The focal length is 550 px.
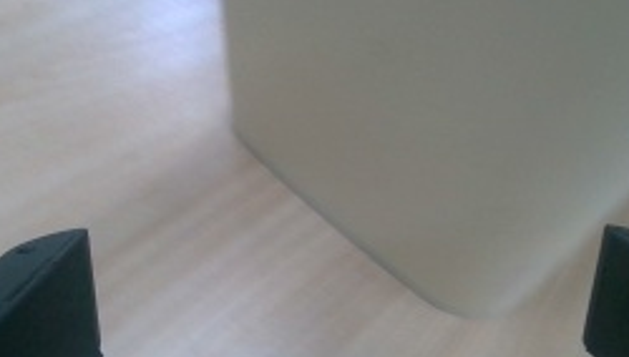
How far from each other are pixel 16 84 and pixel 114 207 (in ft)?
0.275

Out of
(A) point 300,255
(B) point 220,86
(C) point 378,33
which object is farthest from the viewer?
(B) point 220,86

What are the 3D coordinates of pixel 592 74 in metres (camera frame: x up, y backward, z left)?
(0.021, -0.113, -0.055)

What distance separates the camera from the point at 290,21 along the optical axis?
0.166m

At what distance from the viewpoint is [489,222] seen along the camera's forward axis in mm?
152

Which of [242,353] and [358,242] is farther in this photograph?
[358,242]

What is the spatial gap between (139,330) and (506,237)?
114 mm

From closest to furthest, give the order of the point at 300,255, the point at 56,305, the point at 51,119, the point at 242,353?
the point at 56,305
the point at 242,353
the point at 300,255
the point at 51,119

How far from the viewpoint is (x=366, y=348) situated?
17.3cm

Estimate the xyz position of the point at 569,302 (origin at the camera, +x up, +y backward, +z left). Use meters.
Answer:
(-0.044, -0.193, -0.089)

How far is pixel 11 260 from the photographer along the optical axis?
79 mm

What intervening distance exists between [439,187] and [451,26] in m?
0.047

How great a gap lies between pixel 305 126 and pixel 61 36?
5.68 inches

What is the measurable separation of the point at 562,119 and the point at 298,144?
0.094m

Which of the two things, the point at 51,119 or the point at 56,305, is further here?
the point at 51,119

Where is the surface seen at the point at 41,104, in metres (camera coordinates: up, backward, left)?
(0.031, -0.227, 0.115)

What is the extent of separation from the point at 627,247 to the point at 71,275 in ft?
0.291

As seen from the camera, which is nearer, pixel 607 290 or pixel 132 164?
pixel 607 290

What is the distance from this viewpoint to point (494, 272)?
166mm

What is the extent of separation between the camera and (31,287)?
0.232ft

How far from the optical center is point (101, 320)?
0.168 meters

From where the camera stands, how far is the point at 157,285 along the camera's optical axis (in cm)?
17.9

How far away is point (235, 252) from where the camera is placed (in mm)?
191
